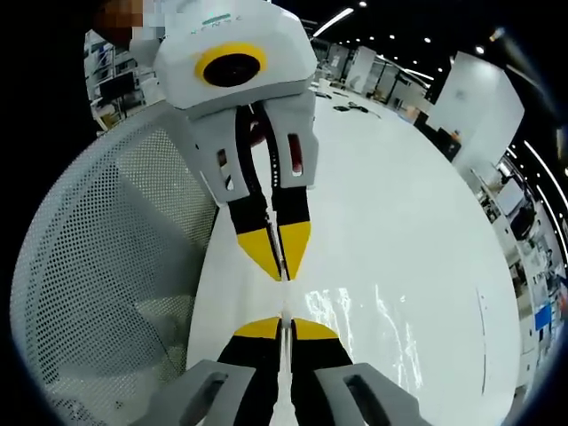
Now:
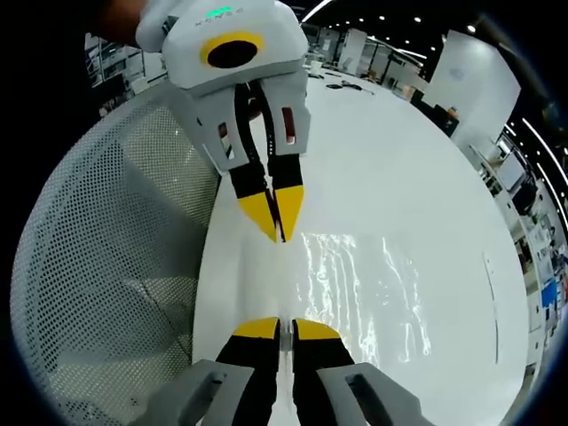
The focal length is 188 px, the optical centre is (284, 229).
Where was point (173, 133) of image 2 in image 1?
[171, 156]
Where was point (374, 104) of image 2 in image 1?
[379, 128]
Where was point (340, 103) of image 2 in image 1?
[346, 127]
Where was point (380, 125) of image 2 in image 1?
[385, 152]
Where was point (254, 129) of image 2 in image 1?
[256, 156]
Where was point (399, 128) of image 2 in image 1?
[404, 155]
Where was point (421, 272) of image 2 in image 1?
[416, 313]
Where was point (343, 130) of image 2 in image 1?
[349, 159]
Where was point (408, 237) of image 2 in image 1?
[407, 277]
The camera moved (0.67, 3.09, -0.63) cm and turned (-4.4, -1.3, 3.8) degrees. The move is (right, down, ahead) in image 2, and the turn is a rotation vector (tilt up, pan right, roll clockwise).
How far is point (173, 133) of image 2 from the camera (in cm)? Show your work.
In image 1: (171, 156)
Lens distortion: too large to triangulate
Depth: about 19.0 cm
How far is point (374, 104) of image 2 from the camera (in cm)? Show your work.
In image 1: (379, 128)
Lens distortion: too large to triangulate
Depth: about 63.2 cm
